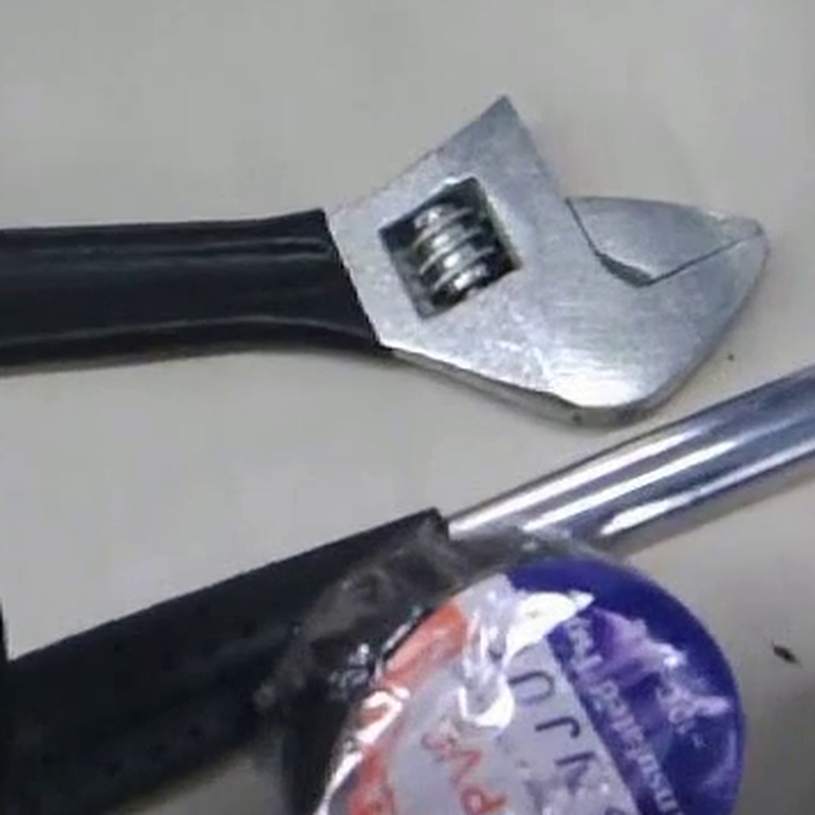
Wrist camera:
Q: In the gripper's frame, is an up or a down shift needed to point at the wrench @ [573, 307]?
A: up
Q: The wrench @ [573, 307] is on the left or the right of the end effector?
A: right
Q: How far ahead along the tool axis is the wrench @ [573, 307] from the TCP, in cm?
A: about 6.2 centimeters
